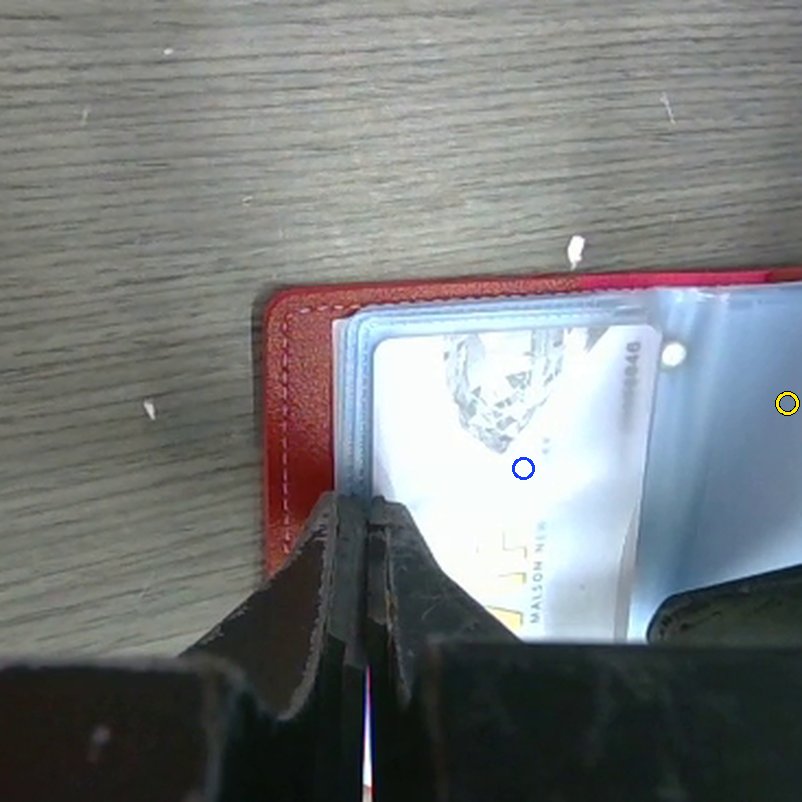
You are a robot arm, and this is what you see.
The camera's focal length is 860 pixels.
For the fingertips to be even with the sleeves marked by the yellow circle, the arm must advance 4 cm.
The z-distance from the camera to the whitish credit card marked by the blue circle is 16 cm.
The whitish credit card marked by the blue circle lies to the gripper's right.
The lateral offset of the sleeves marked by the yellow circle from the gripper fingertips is 9 cm to the right.
